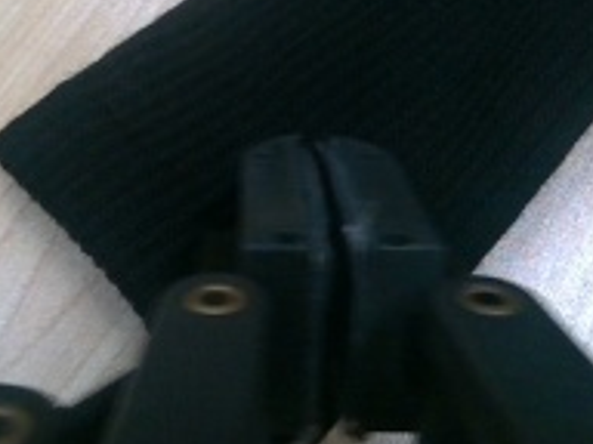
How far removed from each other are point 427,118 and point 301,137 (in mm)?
20

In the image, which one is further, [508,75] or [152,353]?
[508,75]

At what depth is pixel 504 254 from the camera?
0.10 meters

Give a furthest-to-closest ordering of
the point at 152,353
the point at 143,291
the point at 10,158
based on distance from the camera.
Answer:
the point at 10,158 → the point at 143,291 → the point at 152,353

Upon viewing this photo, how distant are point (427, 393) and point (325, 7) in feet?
0.22

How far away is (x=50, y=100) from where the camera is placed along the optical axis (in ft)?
0.38

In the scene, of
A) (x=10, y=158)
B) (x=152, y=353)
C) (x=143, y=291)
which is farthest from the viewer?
(x=10, y=158)

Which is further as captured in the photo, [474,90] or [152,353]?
[474,90]

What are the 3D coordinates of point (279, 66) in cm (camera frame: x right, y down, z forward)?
(-0.3, -2.5, 10.5)

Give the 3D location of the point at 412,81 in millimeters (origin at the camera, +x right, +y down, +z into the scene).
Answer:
(18, -22, 107)

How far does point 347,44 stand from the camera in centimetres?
10.9

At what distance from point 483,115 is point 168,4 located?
2.64 inches

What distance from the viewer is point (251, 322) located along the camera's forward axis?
0.07 meters

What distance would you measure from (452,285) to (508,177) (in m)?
0.03

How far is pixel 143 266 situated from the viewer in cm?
9.0

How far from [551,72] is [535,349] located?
5.2 cm

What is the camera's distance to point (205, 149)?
9.7 centimetres

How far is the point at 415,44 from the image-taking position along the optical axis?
4.34 inches

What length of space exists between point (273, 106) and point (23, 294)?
5.3cm

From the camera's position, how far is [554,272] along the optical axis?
0.12 m

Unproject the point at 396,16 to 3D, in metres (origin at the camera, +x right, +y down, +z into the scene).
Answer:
(0.017, -0.035, 0.113)

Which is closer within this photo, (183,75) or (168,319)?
(168,319)

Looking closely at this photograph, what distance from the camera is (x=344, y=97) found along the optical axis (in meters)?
0.10
